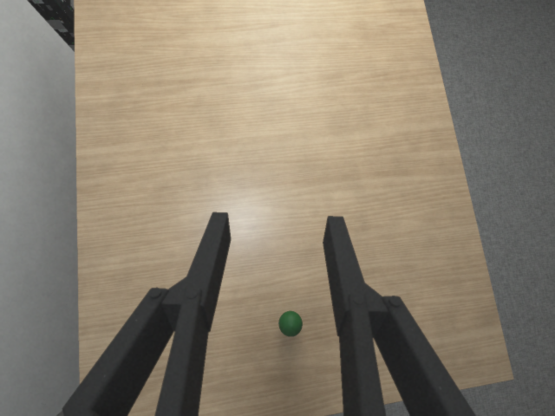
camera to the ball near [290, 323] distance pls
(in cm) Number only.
42.4
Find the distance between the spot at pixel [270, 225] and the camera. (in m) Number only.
0.485
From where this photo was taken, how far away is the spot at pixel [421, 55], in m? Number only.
0.569
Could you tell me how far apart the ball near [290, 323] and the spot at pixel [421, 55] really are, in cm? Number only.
60.5
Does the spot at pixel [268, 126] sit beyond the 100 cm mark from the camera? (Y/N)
N.
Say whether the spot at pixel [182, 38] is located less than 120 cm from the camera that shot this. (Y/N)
Y.
